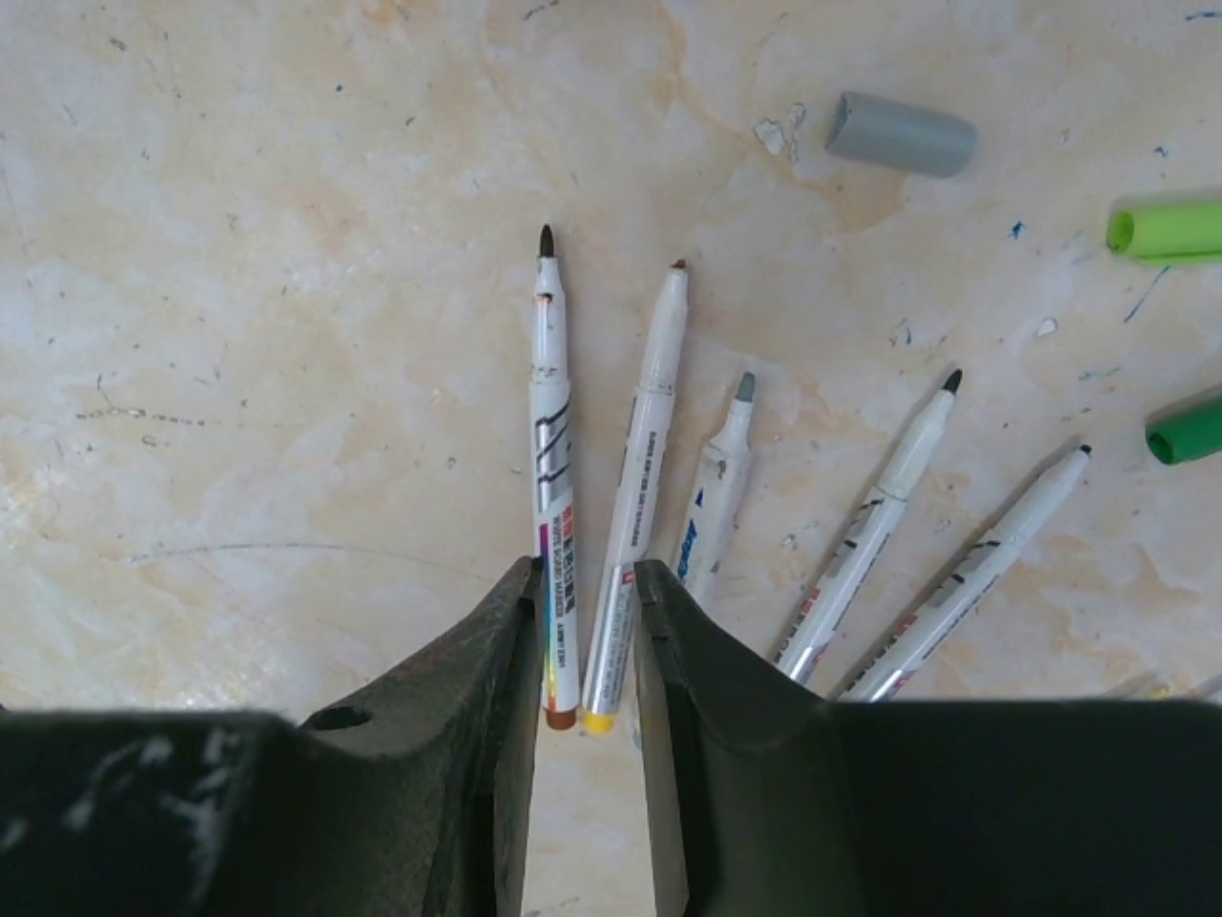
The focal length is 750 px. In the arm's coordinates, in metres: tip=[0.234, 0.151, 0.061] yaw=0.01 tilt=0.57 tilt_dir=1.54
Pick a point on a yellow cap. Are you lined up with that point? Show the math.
Yellow cap: at (600, 725)
Going straight down, the gripper lands at: (589, 484)
Offset right in the picture ≈ 0.003 m
Offset up in the picture ≈ -0.068 m
Picture right, in the arm's axes = (cos(yaw), sin(yaw)) = (cos(0.01), sin(0.01)) = (1.000, 0.010)
Picture up, in the arm's axes = (-sin(yaw), cos(yaw)) = (-0.010, 1.000)
Move = offset right · picture right + offset up · picture up = 0.003 · (1.000, 0.010) + (-0.068) · (-0.010, 1.000) = (0.004, -0.068) m
Target = tip + move = (0.234, 0.151) + (0.004, -0.068) = (0.238, 0.083) m
Distance to move = √(0.004² + (-0.068)²) = 0.068 m
Lined up (within 0.02 m)? 0.068 ≥ 0.02, so no
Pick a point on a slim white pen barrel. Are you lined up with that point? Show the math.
Slim white pen barrel: at (999, 549)
Going straight down, the gripper lands at: (589, 484)
Offset right in the picture ≈ 0.108 m
Offset up in the picture ≈ -0.014 m
Picture right, in the arm's axes = (cos(yaw), sin(yaw)) = (cos(0.01), sin(0.01)) = (1.000, 0.010)
Picture up, in the arm's axes = (-sin(yaw), cos(yaw)) = (-0.010, 1.000)
Move = offset right · picture right + offset up · picture up = 0.108 · (1.000, 0.010) + (-0.014) · (-0.010, 1.000) = (0.108, -0.013) m
Target = tip + move = (0.234, 0.151) + (0.108, -0.013) = (0.342, 0.138) m
Distance to move = √(0.108² + (-0.013)²) = 0.109 m
Lined up (within 0.02 m)? 0.109 ≥ 0.02, so no
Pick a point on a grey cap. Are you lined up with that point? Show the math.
Grey cap: at (909, 138)
Going straight down, the gripper lands at: (589, 484)
Offset right in the picture ≈ 0.069 m
Offset up in the picture ≈ 0.084 m
Picture right, in the arm's axes = (cos(yaw), sin(yaw)) = (cos(0.01), sin(0.01)) = (1.000, 0.010)
Picture up, in the arm's axes = (-sin(yaw), cos(yaw)) = (-0.010, 1.000)
Move = offset right · picture right + offset up · picture up = 0.069 · (1.000, 0.010) + 0.084 · (-0.010, 1.000) = (0.068, 0.085) m
Target = tip + move = (0.234, 0.151) + (0.068, 0.085) = (0.302, 0.236) m
Distance to move = √(0.068² + 0.085²) = 0.109 m
Lined up (within 0.02 m)? 0.109 ≥ 0.02, so no
